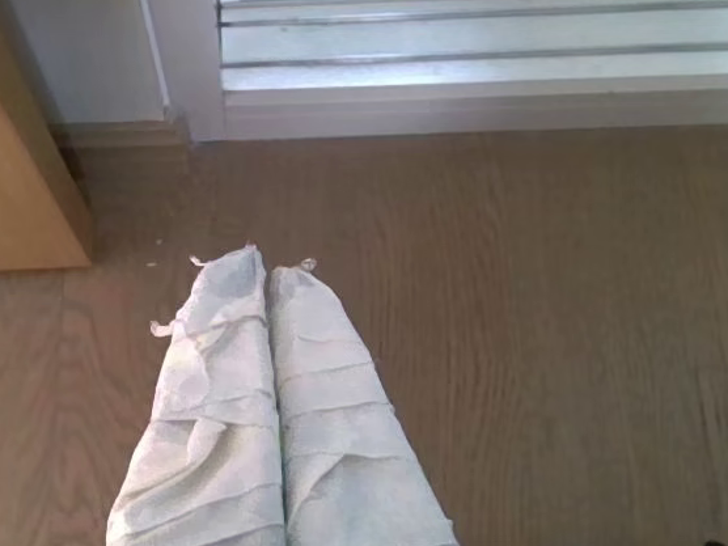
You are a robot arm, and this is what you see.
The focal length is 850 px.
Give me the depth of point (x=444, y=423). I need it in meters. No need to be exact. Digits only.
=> 0.75
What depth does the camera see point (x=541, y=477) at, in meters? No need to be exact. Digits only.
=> 0.74
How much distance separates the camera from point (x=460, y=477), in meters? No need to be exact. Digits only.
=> 0.73
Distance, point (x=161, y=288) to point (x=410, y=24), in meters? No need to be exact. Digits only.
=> 0.32
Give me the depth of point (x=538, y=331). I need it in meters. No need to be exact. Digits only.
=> 0.78
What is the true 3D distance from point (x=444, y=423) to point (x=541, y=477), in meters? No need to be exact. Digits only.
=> 0.09
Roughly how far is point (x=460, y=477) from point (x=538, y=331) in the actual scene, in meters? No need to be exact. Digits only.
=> 0.15
